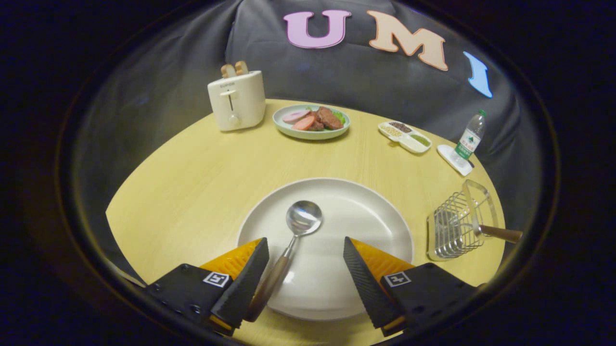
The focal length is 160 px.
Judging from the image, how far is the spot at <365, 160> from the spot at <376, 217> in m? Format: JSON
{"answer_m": 0.160}
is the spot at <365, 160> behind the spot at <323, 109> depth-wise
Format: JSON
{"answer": false}
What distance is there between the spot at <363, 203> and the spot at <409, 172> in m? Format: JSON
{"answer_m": 0.167}
